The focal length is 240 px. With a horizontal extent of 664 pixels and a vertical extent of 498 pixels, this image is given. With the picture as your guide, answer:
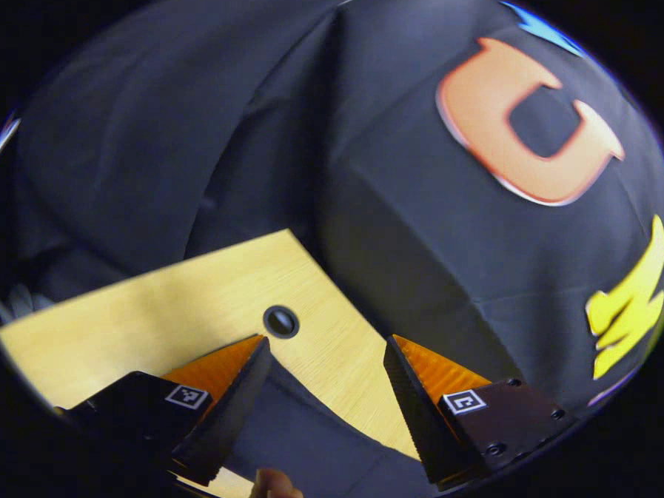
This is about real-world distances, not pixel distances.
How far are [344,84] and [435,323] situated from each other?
48.5cm

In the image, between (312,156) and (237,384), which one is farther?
(312,156)

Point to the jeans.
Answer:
(309, 439)

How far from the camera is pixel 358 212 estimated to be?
0.380 m

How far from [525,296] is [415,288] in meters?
0.183

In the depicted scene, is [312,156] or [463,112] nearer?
[463,112]

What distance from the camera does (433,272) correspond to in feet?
1.096

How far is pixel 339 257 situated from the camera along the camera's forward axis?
1.463 feet

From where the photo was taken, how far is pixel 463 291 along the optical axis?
0.313 m

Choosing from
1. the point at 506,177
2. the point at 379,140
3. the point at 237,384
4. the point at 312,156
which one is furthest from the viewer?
the point at 312,156

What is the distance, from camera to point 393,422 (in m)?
0.282

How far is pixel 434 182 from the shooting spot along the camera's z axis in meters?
0.300

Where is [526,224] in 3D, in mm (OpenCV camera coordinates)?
(269, -38, 245)

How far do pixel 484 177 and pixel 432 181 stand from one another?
3.02 inches

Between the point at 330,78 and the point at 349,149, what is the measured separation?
0.162 metres

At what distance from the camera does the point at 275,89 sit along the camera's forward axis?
0.349m

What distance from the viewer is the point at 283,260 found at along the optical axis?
1.273 feet

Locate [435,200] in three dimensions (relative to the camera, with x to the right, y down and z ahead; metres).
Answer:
(0.146, -0.077, 0.306)
